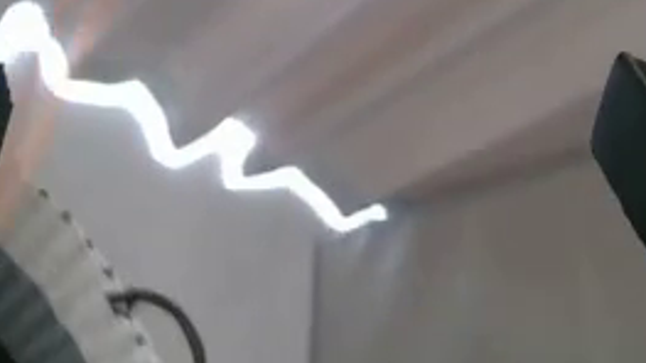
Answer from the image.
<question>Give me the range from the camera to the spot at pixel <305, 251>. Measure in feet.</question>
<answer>5 ft.</answer>
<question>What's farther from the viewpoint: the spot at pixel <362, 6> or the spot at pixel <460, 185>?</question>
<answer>The spot at pixel <460, 185>.</answer>
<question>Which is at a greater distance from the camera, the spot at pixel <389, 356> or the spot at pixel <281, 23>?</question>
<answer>The spot at pixel <389, 356>.</answer>
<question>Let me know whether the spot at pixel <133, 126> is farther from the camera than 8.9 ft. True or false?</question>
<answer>False.</answer>
